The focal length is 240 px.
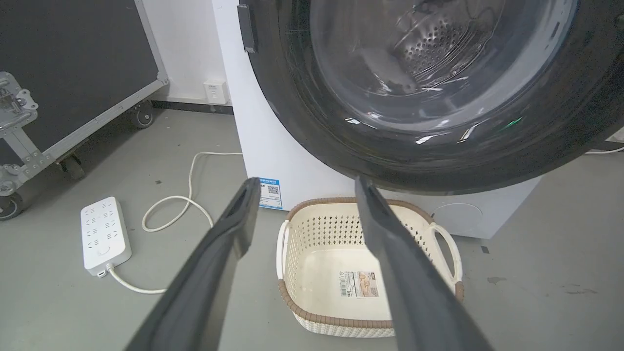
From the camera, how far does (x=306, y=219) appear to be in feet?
1.721

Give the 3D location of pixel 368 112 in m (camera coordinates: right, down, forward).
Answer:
(0.103, -0.102, 0.422)

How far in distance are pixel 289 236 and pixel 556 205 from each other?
81.5 cm

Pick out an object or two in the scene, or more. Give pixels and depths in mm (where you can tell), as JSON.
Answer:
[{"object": "door", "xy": [439, 97]}, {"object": "black wheeled case", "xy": [73, 73], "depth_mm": 686}]

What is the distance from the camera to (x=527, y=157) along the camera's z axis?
348 millimetres

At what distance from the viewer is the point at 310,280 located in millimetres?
528

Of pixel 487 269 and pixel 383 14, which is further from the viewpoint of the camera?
pixel 487 269

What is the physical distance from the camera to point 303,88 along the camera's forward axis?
390 mm

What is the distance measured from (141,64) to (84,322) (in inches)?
35.84

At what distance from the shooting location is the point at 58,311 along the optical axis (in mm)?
479

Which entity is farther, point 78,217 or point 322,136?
point 78,217

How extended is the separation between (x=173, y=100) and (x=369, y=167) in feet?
3.658

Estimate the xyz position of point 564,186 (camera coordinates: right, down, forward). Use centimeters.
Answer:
(83.8, 5.3, 74.1)

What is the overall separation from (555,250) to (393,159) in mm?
553

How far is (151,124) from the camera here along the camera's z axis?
1.091 metres

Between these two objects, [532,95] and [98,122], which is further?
[98,122]

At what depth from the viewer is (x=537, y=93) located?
1.016 feet

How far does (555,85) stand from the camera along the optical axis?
297 mm
